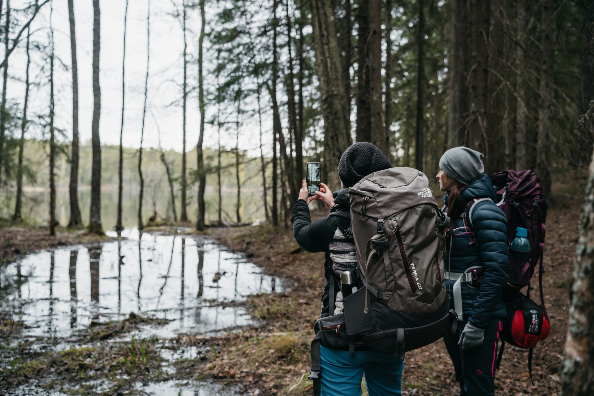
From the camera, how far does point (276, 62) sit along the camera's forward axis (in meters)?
12.5

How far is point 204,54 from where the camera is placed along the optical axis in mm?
19016

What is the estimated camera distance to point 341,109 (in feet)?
16.8

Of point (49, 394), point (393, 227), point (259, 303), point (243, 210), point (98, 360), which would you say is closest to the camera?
point (393, 227)

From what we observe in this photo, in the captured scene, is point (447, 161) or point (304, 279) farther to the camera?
point (304, 279)

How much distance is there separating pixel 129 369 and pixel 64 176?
228ft

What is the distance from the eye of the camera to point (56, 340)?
486cm

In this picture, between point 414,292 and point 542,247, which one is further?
point 542,247

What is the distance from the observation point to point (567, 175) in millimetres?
11633

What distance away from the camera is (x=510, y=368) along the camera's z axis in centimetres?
401

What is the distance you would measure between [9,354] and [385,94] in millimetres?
10302

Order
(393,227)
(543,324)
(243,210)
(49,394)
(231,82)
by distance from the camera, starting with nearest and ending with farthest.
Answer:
(393,227)
(543,324)
(49,394)
(231,82)
(243,210)

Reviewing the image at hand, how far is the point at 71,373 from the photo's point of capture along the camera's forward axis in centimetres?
396

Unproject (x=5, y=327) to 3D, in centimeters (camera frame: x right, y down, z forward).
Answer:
(-433, 192, 520)

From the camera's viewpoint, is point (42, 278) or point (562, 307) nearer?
point (562, 307)

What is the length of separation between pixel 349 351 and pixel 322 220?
0.69 meters

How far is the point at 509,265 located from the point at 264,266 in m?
8.20

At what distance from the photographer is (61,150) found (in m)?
16.7

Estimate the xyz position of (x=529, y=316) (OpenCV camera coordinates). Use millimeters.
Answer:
(1556, 790, 2342)

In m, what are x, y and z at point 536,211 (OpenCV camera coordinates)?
(1.66, 0.09, 2.43)

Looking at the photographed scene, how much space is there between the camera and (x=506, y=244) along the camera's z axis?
2324 millimetres

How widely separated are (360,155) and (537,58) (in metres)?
9.69

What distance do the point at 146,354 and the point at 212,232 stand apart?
44.8 feet
